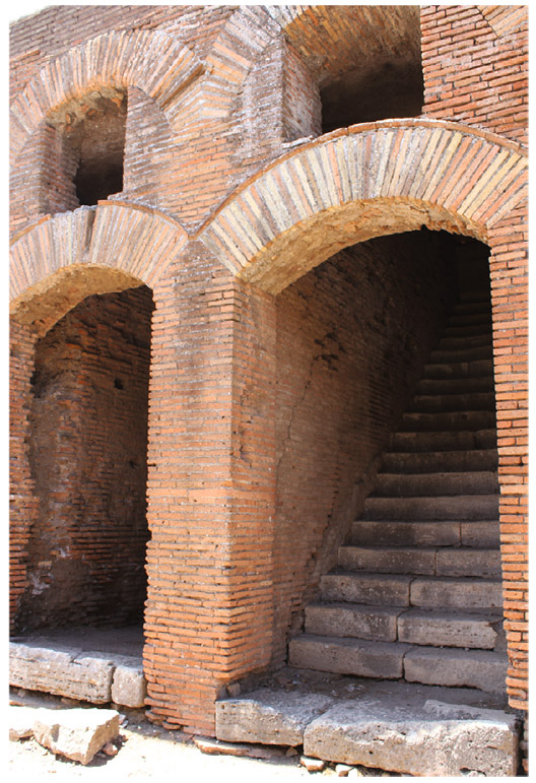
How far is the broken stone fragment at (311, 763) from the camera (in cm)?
443.0
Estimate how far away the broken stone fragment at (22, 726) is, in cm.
521.9
